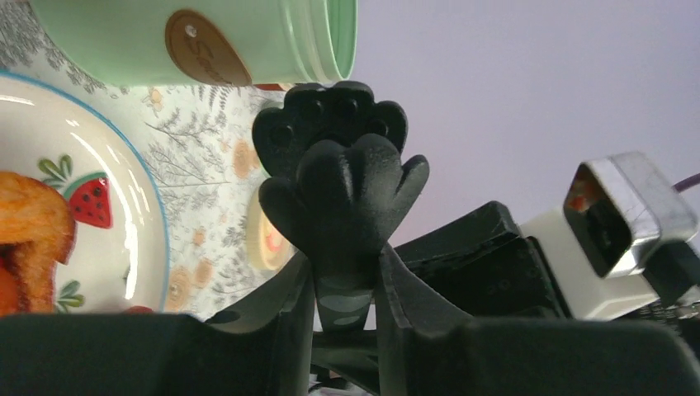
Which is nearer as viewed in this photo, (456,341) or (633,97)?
(456,341)

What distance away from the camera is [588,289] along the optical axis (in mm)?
158

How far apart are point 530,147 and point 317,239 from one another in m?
0.793

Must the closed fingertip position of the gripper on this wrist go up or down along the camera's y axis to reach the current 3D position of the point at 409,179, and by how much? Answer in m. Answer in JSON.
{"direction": "up", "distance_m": 0.026}

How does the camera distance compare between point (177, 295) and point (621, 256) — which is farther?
point (177, 295)

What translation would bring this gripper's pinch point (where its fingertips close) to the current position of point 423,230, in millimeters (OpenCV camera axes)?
(168, 47, 667)

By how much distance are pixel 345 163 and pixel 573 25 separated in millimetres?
894

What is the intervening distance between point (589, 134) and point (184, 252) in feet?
2.690

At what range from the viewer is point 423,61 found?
2.637 ft

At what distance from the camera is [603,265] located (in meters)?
0.152

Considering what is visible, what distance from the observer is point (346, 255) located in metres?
0.112

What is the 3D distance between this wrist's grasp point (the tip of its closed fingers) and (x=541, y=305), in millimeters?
94

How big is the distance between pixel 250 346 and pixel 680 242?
0.512 ft

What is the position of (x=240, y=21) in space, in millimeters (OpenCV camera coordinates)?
(-54, -88, 171)

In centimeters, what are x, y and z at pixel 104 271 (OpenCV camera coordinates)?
(-15.6, 4.4, 22.2)

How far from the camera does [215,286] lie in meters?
0.373

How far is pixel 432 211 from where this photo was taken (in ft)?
2.668

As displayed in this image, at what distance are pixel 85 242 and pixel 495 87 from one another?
79.8 centimetres

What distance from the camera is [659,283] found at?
14.0 cm

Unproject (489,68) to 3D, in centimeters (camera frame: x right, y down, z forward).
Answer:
(30.5, -29.8, 78.5)

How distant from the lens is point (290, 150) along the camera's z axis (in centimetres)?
12.4

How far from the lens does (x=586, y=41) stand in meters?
0.753

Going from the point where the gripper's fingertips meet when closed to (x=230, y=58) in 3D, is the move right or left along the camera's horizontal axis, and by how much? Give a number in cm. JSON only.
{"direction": "left", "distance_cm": 6.2}

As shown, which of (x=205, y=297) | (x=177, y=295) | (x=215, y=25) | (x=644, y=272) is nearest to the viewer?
(x=644, y=272)

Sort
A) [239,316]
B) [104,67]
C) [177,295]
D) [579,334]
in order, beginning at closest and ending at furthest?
[579,334], [239,316], [104,67], [177,295]

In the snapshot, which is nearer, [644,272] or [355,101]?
[355,101]

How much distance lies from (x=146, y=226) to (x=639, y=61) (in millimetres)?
949
